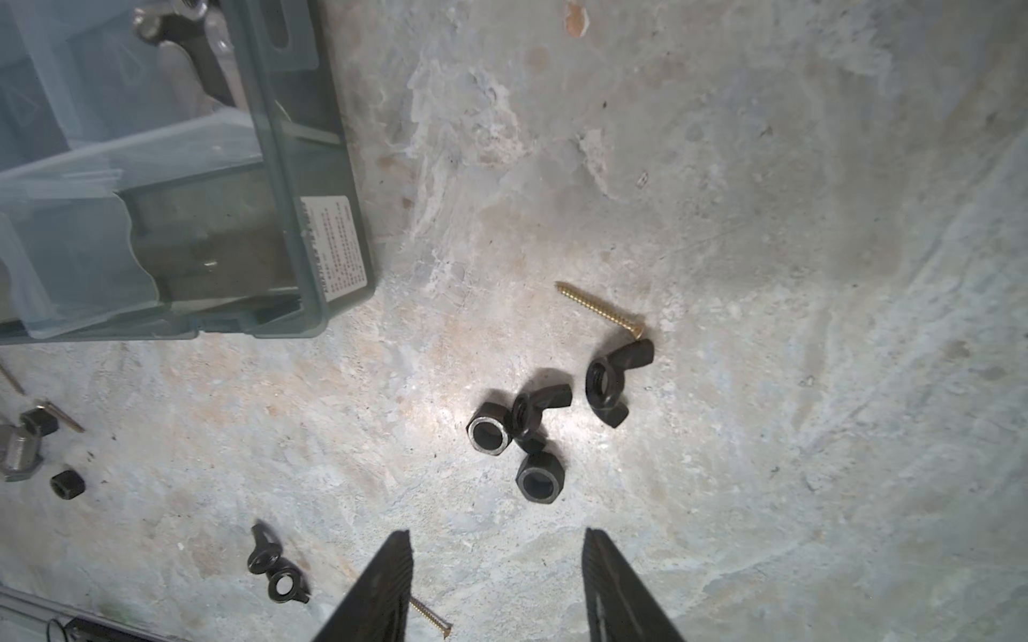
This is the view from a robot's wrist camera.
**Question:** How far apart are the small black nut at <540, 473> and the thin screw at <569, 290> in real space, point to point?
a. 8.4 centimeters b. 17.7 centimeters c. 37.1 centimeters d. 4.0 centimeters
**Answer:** a

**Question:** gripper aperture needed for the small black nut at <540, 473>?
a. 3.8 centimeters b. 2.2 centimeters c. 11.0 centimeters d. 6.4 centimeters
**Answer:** b

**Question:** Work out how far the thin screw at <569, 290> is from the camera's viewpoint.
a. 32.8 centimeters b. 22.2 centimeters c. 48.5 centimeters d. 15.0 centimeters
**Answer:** d

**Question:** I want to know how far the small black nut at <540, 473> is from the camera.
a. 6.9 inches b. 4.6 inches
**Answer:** a

